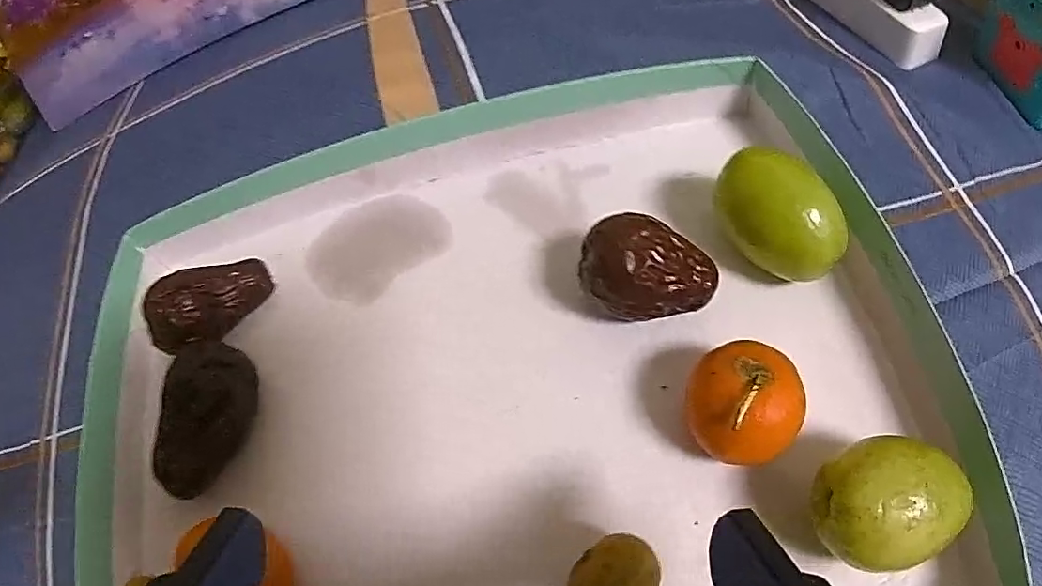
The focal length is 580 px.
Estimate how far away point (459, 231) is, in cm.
22.1
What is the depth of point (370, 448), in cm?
18.8
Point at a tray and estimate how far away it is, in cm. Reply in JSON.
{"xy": [97, 368], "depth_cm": 19.4}
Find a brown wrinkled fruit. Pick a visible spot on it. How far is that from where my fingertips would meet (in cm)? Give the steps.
Where the fingertips would meet: at (488, 513), depth ≈ 12.9 cm
Brown wrinkled fruit: at (645, 267), depth ≈ 16.7 cm
Ahead = object depth - fingertip depth = 16.7 - 12.9 = 3.8 cm
Right of the fingertips ≈ 4.7 cm
Down from the fingertips ≈ -6.3 cm
Total distance = √(ahead² + right² + down²) = √(3.8² + 4.7² + (-6.3)²) = 8.7 cm
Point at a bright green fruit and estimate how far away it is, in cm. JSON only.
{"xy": [779, 213], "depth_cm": 16.3}
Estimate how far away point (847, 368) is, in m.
0.17
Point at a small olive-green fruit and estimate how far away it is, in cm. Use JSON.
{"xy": [612, 579], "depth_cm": 13.8}
